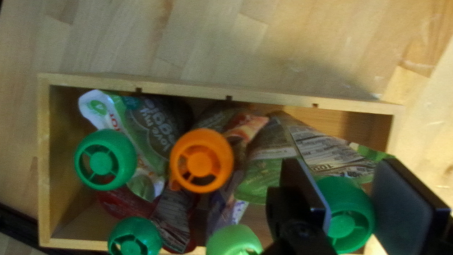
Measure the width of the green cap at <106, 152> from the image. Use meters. 0.033 m
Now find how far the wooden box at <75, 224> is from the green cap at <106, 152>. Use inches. 5.1 in
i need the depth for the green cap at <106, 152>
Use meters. 0.197 m
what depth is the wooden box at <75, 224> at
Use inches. 12.0 in
